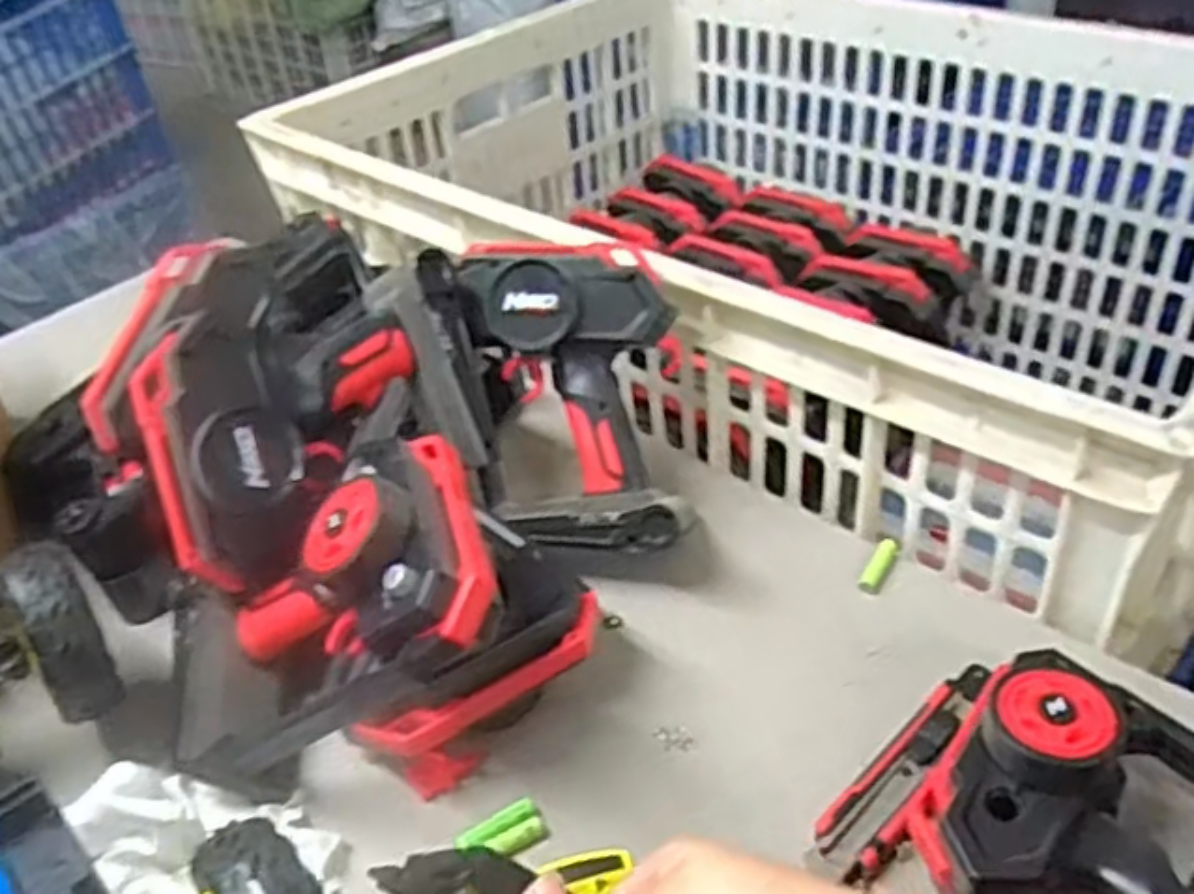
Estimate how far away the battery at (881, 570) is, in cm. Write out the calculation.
Edge pixels: (894, 539), (865, 592)
Real span: about 3.8 cm
Span in pixels = sqrt((894 - 865)^2 + (592 - 539)^2) = 60 px
Focal length: about 1070 px
Distance = focal length * real span / span in pixels = 1070 * 3.8 / 60 = 67.8 cm
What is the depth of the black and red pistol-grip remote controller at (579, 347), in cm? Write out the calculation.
Edge pixels: (568, 246), (568, 547)
Real span: about 18.8 cm
Span in pixels = 547 - 246 = 301 px
Distance = focal length * real span / span in pixels = 1070 * 18.8 / 301 = 66.8 cm
